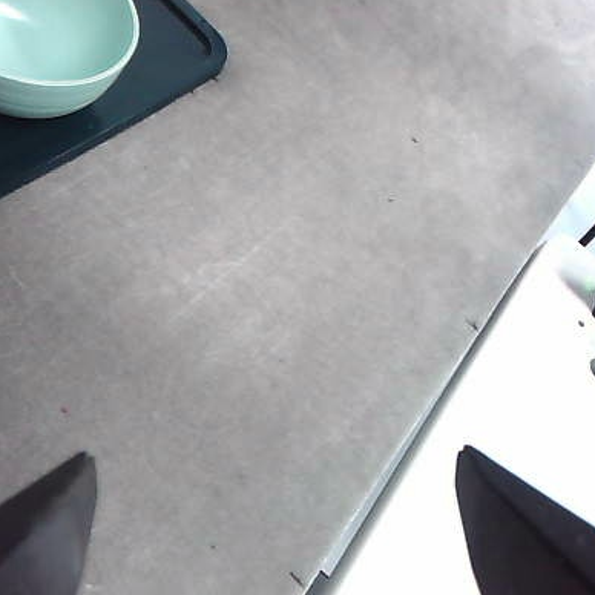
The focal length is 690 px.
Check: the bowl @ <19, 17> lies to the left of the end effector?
Yes

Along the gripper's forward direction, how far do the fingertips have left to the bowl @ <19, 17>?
0.355 metres

